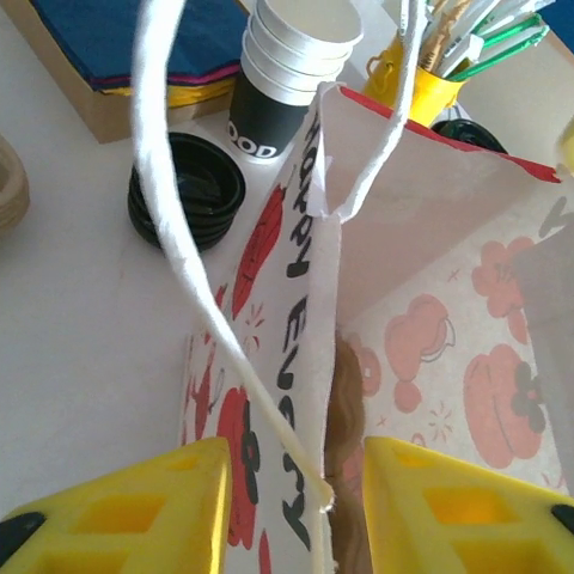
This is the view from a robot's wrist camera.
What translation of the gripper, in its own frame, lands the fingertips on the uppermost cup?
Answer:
right 2.1 cm / up 9.5 cm / forward 34.3 cm
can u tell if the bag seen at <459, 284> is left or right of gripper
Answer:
right
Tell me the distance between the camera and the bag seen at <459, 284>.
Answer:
about 25.5 cm
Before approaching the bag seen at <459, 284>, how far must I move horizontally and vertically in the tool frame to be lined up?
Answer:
right 9.0 cm / down 3.8 cm
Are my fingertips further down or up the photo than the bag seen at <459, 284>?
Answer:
down
